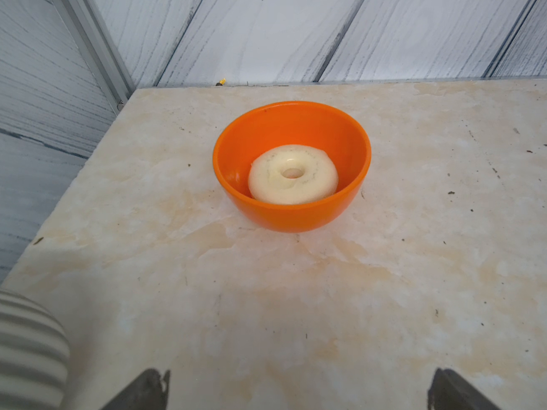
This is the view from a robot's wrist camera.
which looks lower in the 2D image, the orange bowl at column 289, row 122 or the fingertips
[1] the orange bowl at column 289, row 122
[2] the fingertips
[2] the fingertips
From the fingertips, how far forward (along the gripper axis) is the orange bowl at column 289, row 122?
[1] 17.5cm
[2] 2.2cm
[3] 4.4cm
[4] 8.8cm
[1] 17.5cm
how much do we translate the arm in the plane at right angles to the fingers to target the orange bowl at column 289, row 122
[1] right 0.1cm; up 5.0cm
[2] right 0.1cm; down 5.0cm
[1] right 0.1cm; up 5.0cm
